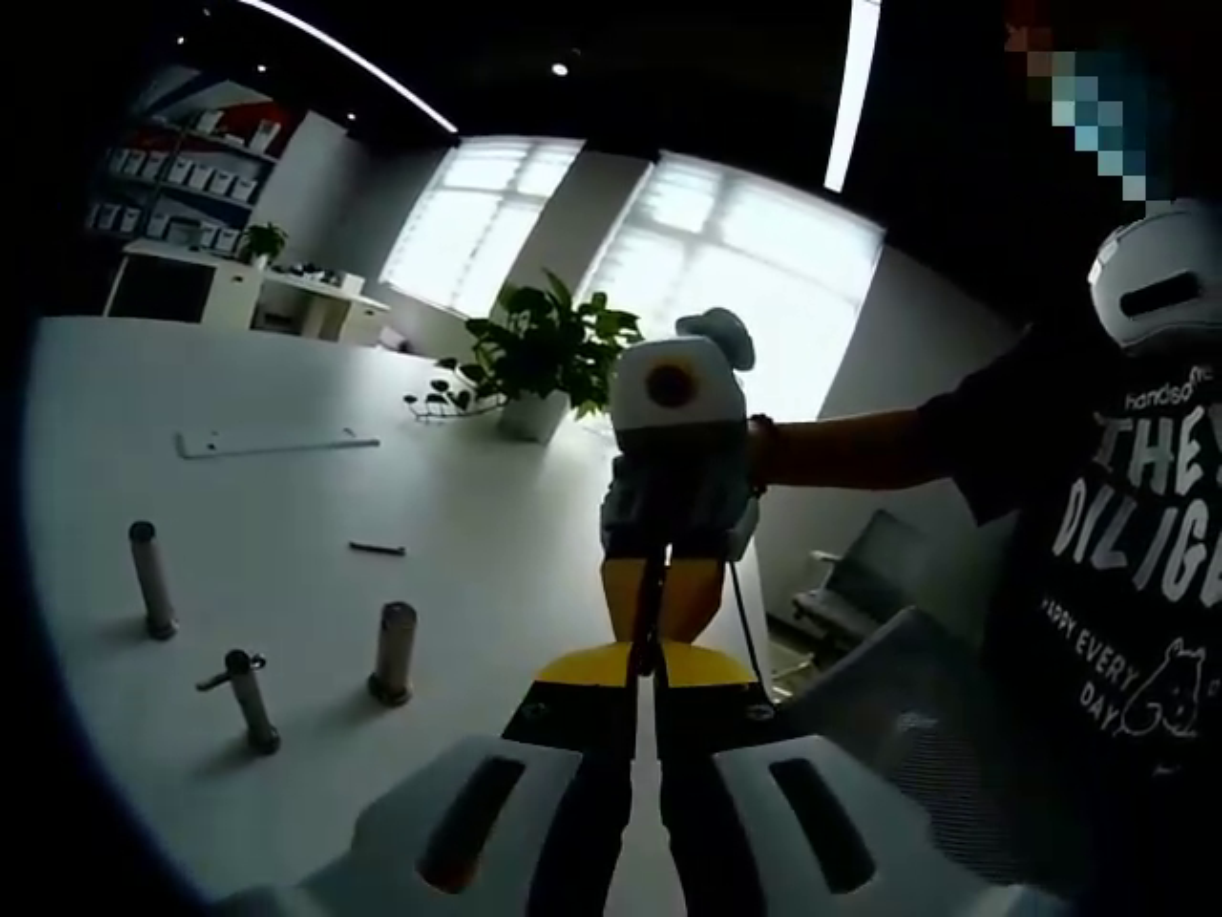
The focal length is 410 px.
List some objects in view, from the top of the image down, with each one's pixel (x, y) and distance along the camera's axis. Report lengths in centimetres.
white window blind: [464, 234], 302.2 cm
white window blind: [695, 235], 248.8 cm
white cabinet: [363, 325], 253.2 cm
green potted plant: [543, 354], 77.4 cm
gray mesh chair: [875, 579], 212.7 cm
metal cylinder: [390, 681], 16.8 cm

